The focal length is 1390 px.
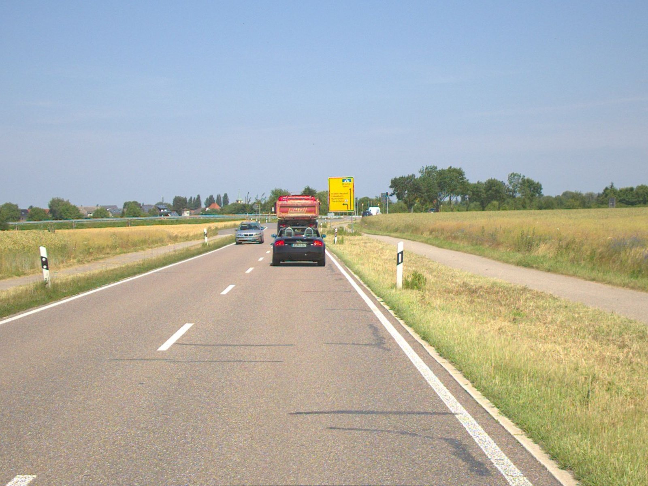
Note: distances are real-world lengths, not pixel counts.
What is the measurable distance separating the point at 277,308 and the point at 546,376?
425 inches

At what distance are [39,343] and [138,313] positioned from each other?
518cm

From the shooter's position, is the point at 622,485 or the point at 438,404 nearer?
the point at 622,485

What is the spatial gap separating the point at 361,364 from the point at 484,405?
10.4ft

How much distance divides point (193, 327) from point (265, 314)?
2820mm

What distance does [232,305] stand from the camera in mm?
24187

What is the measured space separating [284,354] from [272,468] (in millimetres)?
7042

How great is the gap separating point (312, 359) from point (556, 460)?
636cm

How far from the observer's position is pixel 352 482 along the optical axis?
26.3ft

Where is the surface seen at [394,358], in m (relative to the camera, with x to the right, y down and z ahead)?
(0.78, 1.27, 15.34)

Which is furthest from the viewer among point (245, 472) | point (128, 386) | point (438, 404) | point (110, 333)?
point (110, 333)

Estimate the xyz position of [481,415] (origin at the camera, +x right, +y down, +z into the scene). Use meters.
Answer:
(1.25, 1.36, 10.98)

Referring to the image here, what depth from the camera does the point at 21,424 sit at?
10.4 m

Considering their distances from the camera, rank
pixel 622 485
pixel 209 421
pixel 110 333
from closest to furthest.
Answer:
pixel 622 485
pixel 209 421
pixel 110 333

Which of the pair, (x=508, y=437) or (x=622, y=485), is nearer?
(x=622, y=485)

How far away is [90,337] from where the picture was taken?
57.9 ft

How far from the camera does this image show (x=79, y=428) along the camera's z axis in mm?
10128

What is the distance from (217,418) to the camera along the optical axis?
10.6m

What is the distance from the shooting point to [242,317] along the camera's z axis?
2123 centimetres

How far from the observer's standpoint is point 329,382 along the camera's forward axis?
1305cm

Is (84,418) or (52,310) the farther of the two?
(52,310)

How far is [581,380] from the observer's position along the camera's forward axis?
13014 millimetres

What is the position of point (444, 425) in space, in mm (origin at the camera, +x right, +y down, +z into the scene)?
(892, 1351, 10333)
